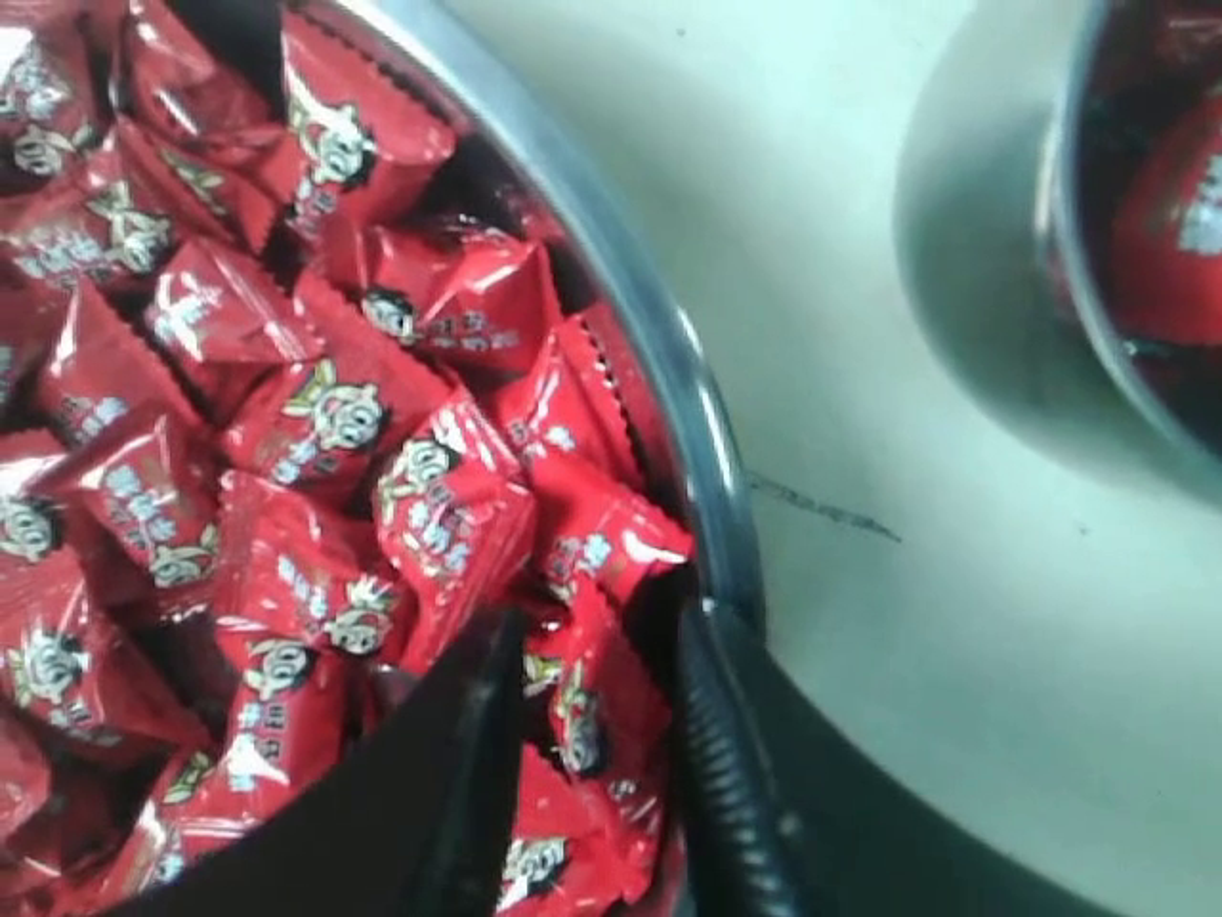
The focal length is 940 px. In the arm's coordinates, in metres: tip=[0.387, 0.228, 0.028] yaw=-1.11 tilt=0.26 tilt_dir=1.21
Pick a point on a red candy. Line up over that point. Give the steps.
Red candy: at (222, 319)
Spot straight below the gripper: (615, 634)
Offset right in the picture ≈ -0.069 m
Offset up in the picture ≈ 0.040 m
Picture right, in the arm's axes = (cos(yaw), sin(yaw)) = (cos(-1.11), sin(-1.11)) = (0.445, -0.896)
Picture up, in the arm's axes = (-sin(yaw), cos(yaw)) = (0.896, 0.445)
Move = offset right × picture right + offset up × picture up = -0.069 × (0.445, -0.896) + 0.040 × (0.896, 0.445) = (0.005, 0.080) m
Goal = tip + move = (0.387, 0.228) + (0.005, 0.080) = (0.392, 0.308) m
Distance to move = √(0.005² + 0.080²) = 0.080 m
Lined up to begin with (within 0.02 m)? 0.080 ≥ 0.02, so no
